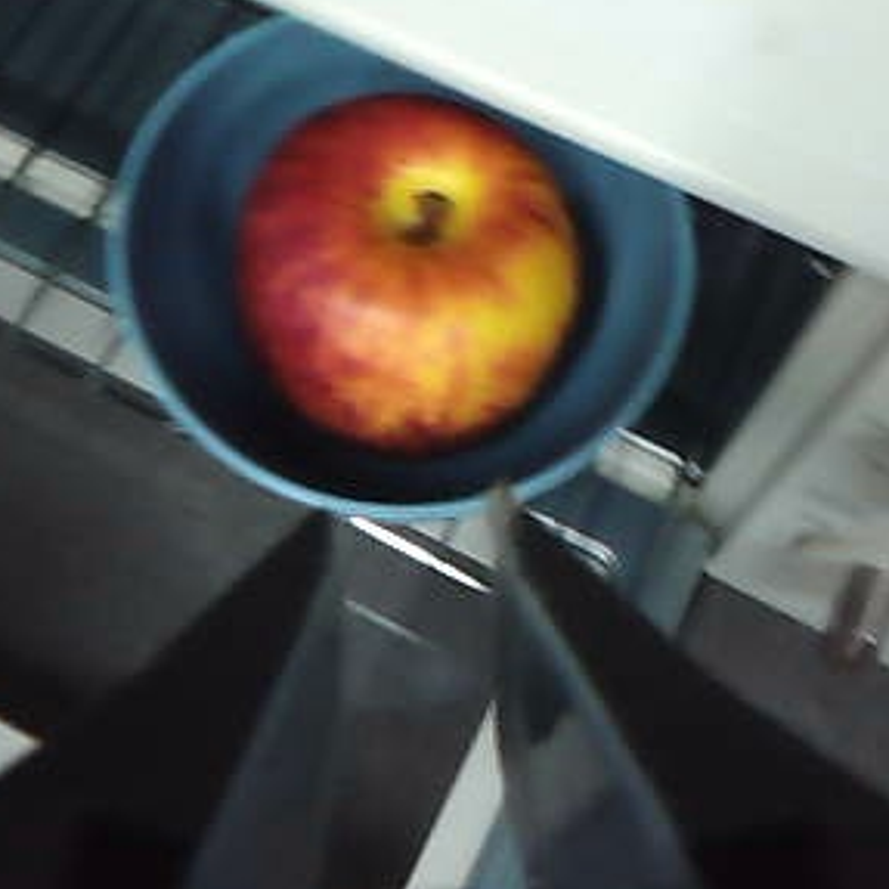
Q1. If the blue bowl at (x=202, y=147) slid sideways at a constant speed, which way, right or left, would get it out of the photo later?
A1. Right.

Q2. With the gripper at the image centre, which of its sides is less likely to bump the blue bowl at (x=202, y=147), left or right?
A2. Right.

